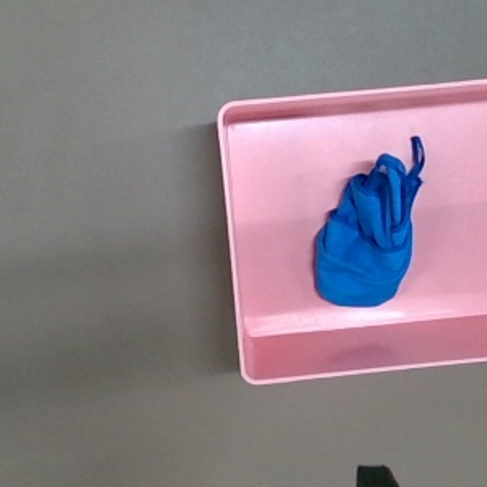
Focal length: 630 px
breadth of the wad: 0.08 meters
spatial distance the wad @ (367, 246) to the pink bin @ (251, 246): 0.11 meters
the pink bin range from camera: 0.63 meters
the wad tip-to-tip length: 0.14 meters
